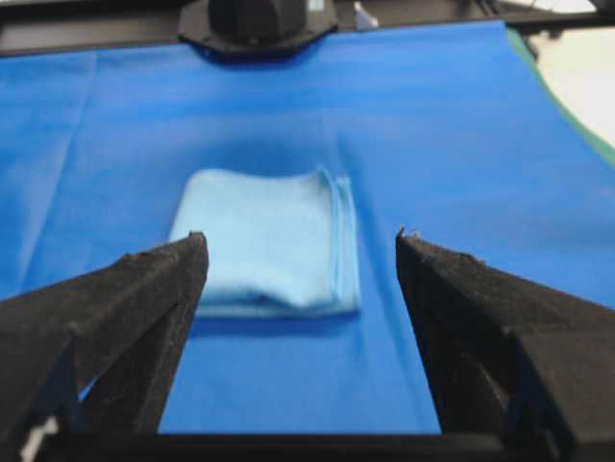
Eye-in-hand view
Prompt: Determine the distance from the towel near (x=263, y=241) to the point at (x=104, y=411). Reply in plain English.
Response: Straight line: 37.1 cm.

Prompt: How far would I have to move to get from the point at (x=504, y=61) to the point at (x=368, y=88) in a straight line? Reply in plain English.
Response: Just about 17.4 cm.

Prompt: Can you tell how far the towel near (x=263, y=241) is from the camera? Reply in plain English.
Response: 49.5 cm.

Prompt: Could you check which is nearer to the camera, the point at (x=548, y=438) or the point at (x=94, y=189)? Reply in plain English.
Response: Looks like the point at (x=548, y=438).

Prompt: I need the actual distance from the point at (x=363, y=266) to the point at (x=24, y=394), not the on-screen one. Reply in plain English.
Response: ~39.4 cm

